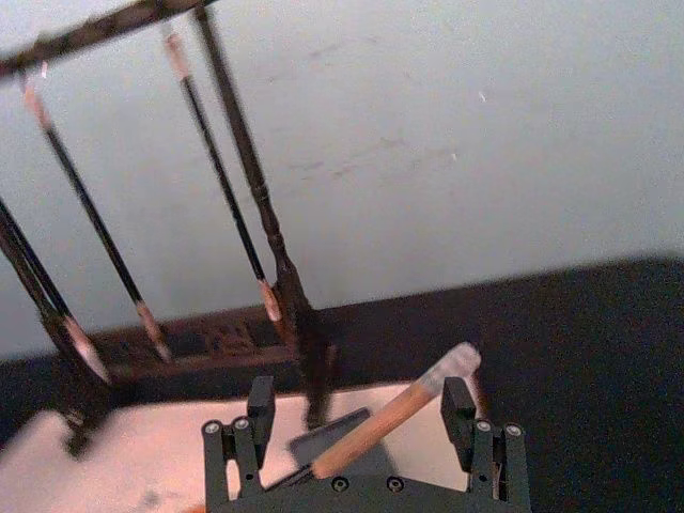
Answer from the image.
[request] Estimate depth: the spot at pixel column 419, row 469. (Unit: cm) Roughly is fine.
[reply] Maybe 30 cm.
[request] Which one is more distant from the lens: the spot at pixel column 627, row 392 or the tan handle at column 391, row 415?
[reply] The farther one is the spot at pixel column 627, row 392.
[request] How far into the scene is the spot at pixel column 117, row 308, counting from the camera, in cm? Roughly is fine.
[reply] 60 cm.
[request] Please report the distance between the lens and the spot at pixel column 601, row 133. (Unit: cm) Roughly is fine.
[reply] 41 cm or so.
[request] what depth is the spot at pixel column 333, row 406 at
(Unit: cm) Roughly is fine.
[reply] I'd say 38 cm.
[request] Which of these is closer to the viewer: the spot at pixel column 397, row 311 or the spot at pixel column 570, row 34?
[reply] The spot at pixel column 570, row 34 is closest.
